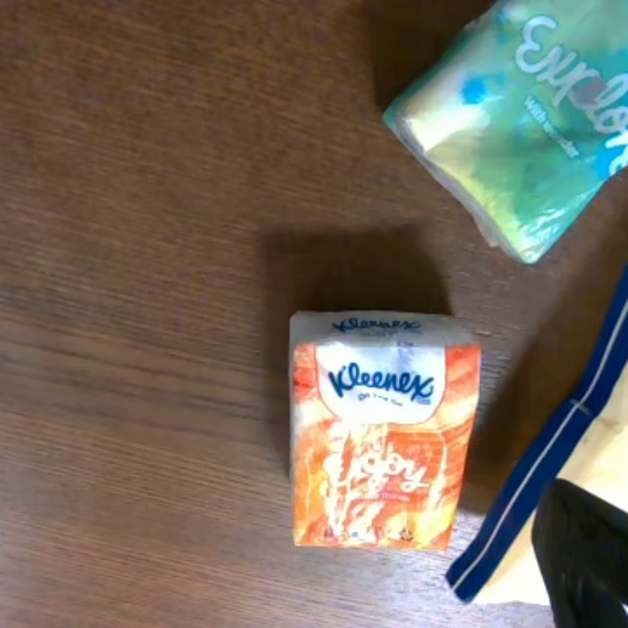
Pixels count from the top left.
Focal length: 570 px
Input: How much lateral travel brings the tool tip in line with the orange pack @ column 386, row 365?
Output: right: 34 mm
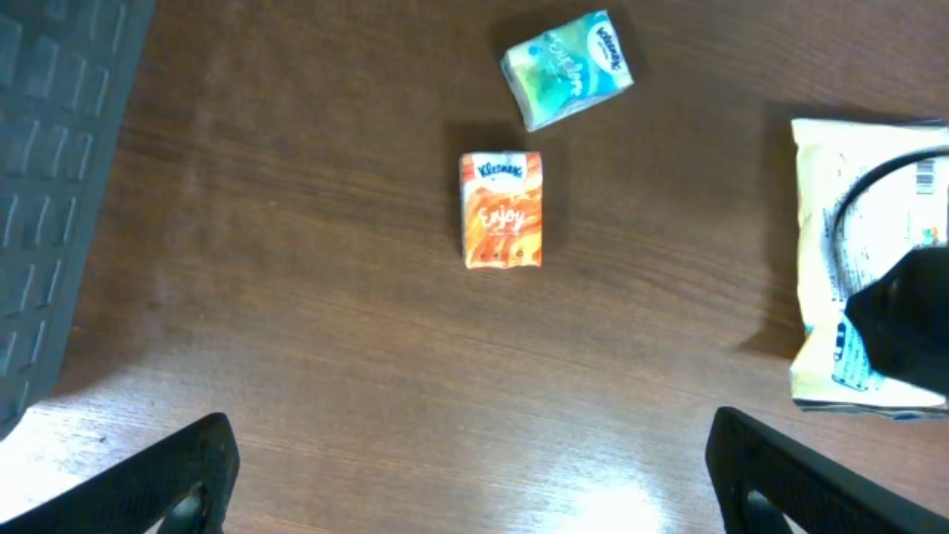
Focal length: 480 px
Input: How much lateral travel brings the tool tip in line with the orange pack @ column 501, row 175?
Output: right: 16 mm
